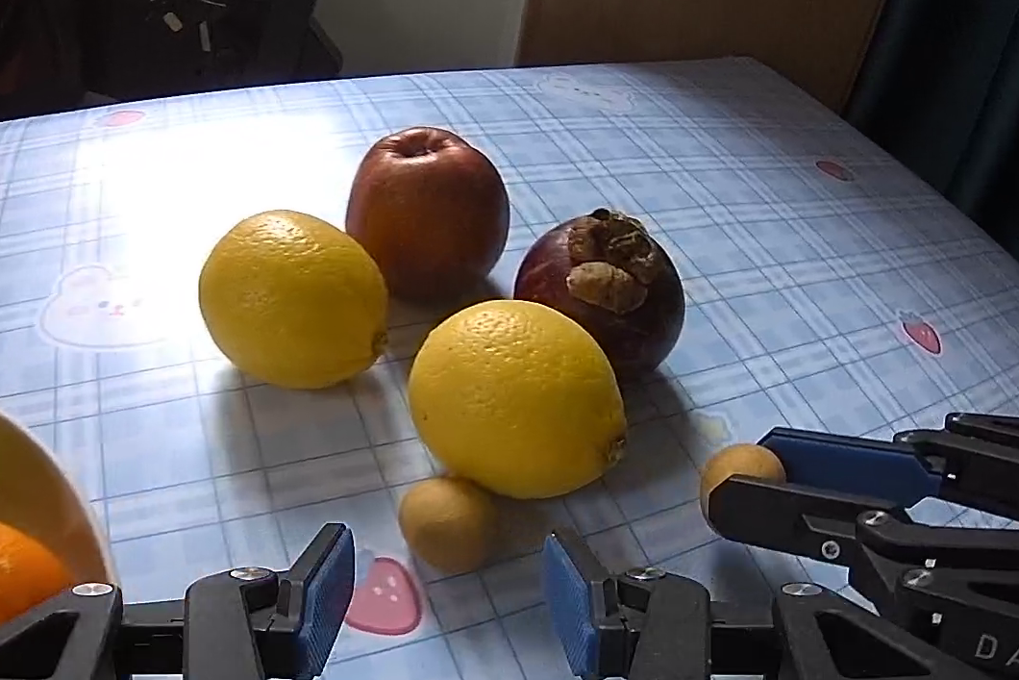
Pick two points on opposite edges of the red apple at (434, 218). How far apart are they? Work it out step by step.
Physical size ≈ 5.8 cm
Edges: (378, 141), (480, 280)
Apparent size = √((480 − 378)² + (280 − 141)²) = 172 px
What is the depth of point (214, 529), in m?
0.182
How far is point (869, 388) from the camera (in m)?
0.254
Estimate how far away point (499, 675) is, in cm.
16.4
